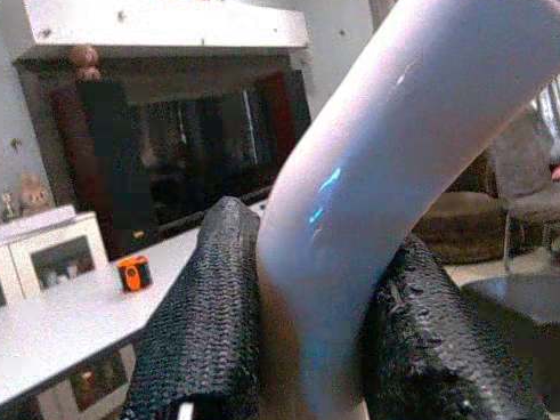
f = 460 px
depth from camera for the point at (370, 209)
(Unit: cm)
6.6 cm.
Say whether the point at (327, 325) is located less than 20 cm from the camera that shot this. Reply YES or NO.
YES.
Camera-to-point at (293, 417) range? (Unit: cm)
7.7 cm.
